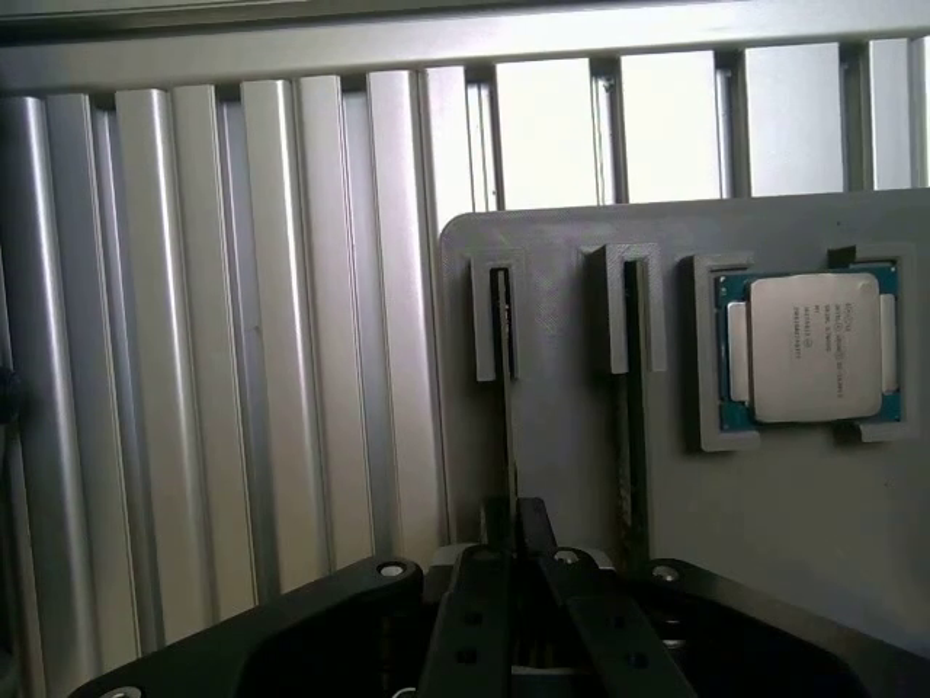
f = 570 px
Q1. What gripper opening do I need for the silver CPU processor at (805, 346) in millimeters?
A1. Maybe 44 millimetres.

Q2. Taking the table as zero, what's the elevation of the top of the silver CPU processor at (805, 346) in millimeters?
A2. Its top is 22 millimetres up.

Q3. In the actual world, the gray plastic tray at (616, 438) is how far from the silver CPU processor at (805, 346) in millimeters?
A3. About 60 millimetres.

